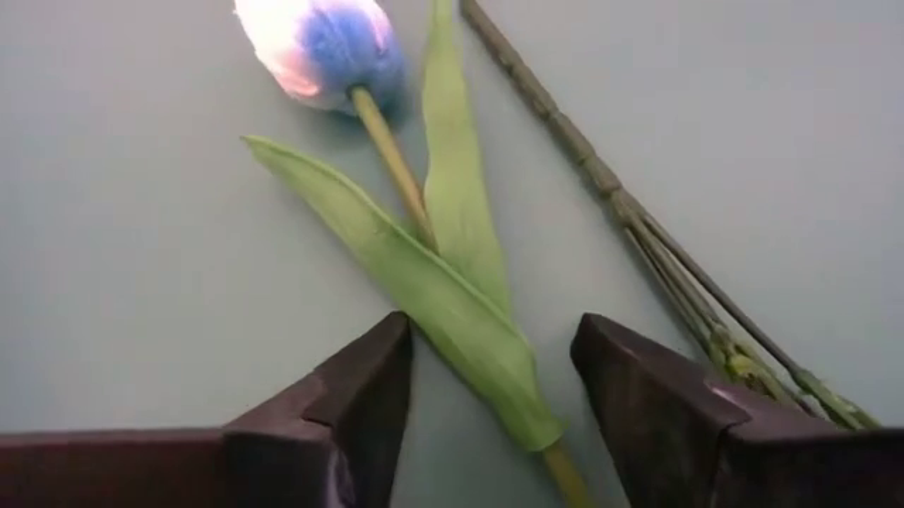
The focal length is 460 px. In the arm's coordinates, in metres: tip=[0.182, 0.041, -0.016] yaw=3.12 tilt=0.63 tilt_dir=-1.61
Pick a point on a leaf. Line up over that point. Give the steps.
Leaf: at (424, 284)
Spot straight below the gripper: (498, 337)
Gap right in the image ≈ -0.017 m
Gap up in the image ≈ 0.011 m
Image right, in the arm's axes = (cos(yaw), sin(yaw)) = (cos(3.12), sin(3.12)) = (-1.000, 0.022)
Image up, in the arm's axes = (-sin(yaw), cos(yaw)) = (-0.022, -1.000)
Move = gap right × image right + gap up × image up = -0.017 × (-1.000, 0.022) + 0.011 × (-0.022, -1.000) = (0.017, -0.011) m
Goal = tip + move = (0.182, 0.041) + (0.017, -0.011) = (0.199, 0.030) m
Distance to move = √(0.017² + (-0.011)²) = 0.02025 m
Lined up to begin with (within 0.02 m)? 0.02025 ≥ 0.02, so no
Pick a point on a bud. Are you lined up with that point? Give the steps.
Bud: at (319, 47)
Spot straight below the gripper: (498, 337)
Gap right in the image ≈ -0.041 m
Gap up in the image ≈ 0.062 m
Image right, in the arm's axes = (cos(yaw), sin(yaw)) = (cos(3.12), sin(3.12)) = (-1.000, 0.022)
Image up, in the arm's axes = (-sin(yaw), cos(yaw)) = (-0.022, -1.000)
Move = gap right × image right + gap up × image up = -0.041 × (-1.000, 0.022) + 0.062 × (-0.022, -1.000) = (0.040, -0.063) m
Goal = tip + move = (0.182, 0.041) + (0.040, -0.063) = (0.222, -0.022) m
Distance to move = √(0.040² + (-0.063)²) = 0.075 m
Lined up (within 0.02 m)? 0.075 ≥ 0.02, so no
